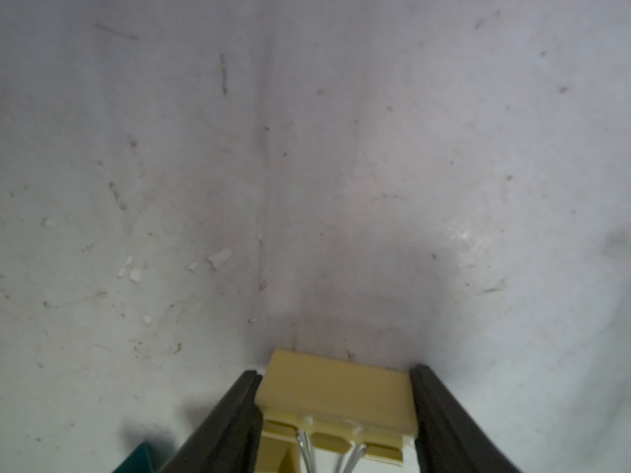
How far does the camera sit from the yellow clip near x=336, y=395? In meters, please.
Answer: ~0.082 m
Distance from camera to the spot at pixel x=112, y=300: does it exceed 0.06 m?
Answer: Yes
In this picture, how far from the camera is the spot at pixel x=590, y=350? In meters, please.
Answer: ~0.078 m
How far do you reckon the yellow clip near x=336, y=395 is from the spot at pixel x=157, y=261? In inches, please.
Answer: ~3.0 in
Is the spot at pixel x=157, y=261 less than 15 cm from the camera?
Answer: Yes
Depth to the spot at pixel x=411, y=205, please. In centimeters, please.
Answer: ~7.7 cm
